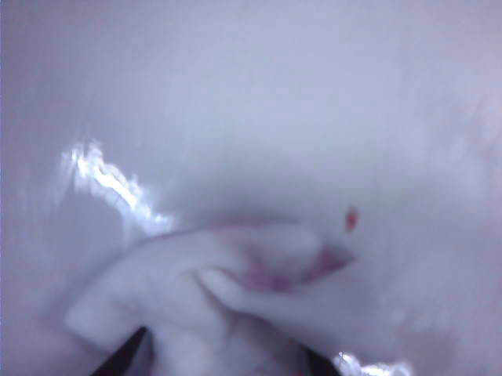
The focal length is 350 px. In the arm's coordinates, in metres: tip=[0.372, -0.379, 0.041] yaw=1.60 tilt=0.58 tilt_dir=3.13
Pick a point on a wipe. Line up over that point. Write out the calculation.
Wipe: pixel (236, 290)
Going straight down, the gripper lands at: (222, 331)
Gap right in the image: about 0.003 m
Gap up in the image: about 0.011 m
Image right, in the arm's axes = (cos(yaw), sin(yaw)) = (cos(1.60), sin(1.60)) = (-0.029, 1.000)
Image up, in the arm's axes = (-sin(yaw), cos(yaw)) = (-1.000, -0.029)
Move = gap right * image right + gap up * image up = 0.003 * (-0.029, 1.000) + 0.011 * (-1.000, -0.029) = (-0.011, 0.003) m
Target = tip + move = (0.372, -0.379) + (-0.011, 0.003) = (0.361, -0.376) m
Length of the move = sqrt((-0.011)^2 + 0.003^2) = 0.011 m
Lined up already (within 0.02 m)? 0.011 < 0.02, so yes
